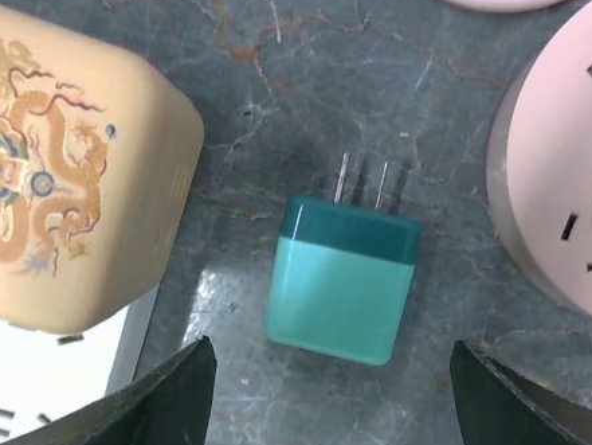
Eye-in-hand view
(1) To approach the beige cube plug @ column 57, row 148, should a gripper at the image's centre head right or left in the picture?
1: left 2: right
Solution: 1
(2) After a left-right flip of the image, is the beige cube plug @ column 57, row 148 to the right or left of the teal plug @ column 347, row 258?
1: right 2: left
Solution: 1
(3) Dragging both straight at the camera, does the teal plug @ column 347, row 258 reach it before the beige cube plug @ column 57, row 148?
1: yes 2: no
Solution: 2
